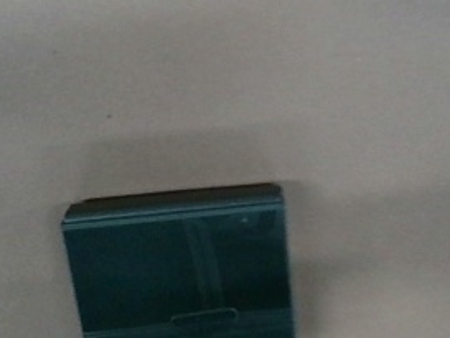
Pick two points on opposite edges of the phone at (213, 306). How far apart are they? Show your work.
Real size ~ 7.0 cm
Endpoints: (80, 319), (291, 299)
Apparent size = sqrt((291 - 80)**2 + (319 - 299)**2) = 212 px
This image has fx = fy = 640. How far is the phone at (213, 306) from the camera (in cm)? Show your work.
Depth = focal length * real size / apparent size = 640 * 7.0 / 212 = 21.1 cm
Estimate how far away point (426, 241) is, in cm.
21.9
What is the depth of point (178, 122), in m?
0.21
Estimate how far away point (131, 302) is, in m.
0.21
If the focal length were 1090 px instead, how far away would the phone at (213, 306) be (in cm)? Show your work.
Depth = focal length * real size / apparent size = 1090 * 7.0 / 212 = 36.0 cm
